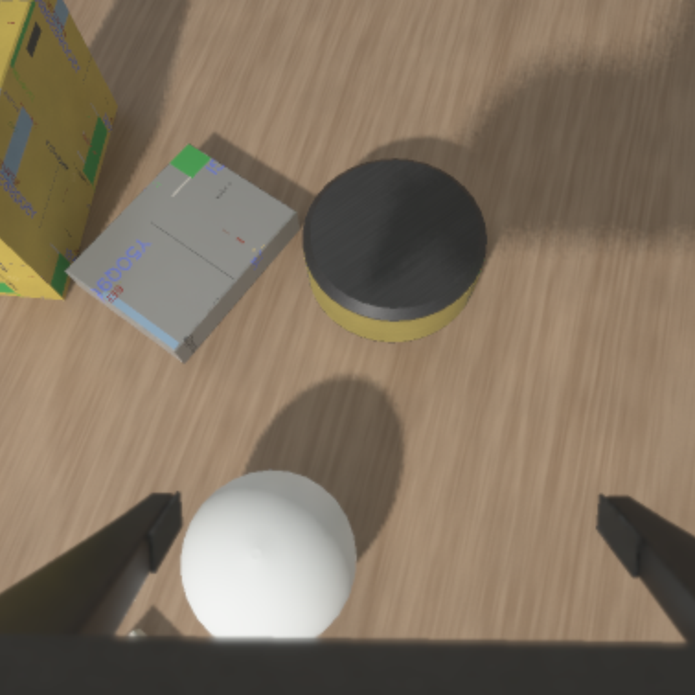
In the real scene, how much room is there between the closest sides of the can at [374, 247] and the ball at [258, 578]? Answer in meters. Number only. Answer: 0.075
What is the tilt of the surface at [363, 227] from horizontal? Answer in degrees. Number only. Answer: 0
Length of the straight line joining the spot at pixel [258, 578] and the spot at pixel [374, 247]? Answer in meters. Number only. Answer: 0.151
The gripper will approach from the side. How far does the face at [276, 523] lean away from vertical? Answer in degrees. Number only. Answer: 68
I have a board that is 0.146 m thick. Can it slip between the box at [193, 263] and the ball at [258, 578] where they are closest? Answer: no
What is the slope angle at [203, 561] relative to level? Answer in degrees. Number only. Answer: 37
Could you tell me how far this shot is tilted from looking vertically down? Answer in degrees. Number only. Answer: 21
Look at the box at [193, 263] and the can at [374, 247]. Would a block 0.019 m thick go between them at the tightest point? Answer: no
